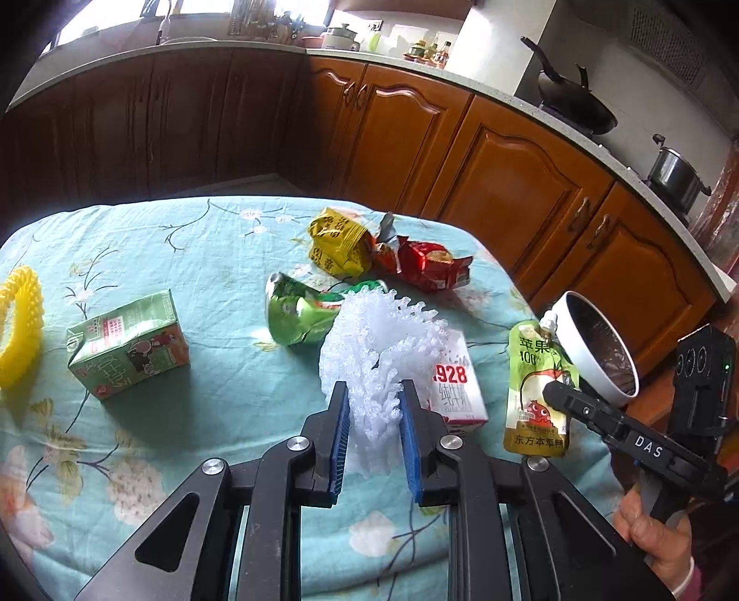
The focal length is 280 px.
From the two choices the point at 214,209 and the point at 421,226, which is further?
the point at 421,226

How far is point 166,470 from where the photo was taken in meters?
0.128

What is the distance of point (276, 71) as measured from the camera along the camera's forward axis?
2.891ft

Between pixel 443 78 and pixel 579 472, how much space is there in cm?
95.7

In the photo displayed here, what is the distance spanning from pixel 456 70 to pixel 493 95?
1.699 ft

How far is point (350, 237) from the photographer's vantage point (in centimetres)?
26.1

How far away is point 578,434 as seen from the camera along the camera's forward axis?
0.747ft

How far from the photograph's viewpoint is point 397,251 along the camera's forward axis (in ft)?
0.921

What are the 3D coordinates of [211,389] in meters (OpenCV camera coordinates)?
(-0.113, 0.055, 0.174)

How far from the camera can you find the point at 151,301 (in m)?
0.152

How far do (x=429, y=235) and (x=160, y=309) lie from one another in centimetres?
34.9

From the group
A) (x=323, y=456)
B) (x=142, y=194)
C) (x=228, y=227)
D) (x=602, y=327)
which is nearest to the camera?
(x=323, y=456)

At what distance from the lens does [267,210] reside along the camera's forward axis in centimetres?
33.5

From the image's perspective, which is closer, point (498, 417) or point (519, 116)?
point (498, 417)

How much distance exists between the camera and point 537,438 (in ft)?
0.514

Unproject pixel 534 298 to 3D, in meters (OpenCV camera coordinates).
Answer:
(0.431, -0.030, 0.699)

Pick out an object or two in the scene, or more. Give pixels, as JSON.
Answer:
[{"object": "white foam fruit net", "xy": [379, 365]}]
